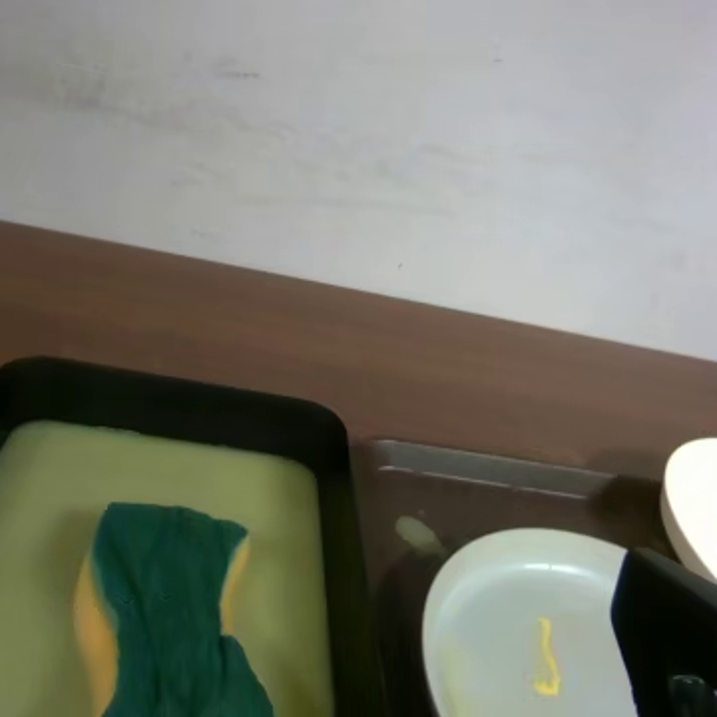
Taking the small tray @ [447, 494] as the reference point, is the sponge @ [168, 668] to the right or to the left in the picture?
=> left
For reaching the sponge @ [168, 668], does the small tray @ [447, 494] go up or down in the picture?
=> down
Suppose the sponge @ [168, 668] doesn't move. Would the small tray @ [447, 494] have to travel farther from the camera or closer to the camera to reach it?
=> closer
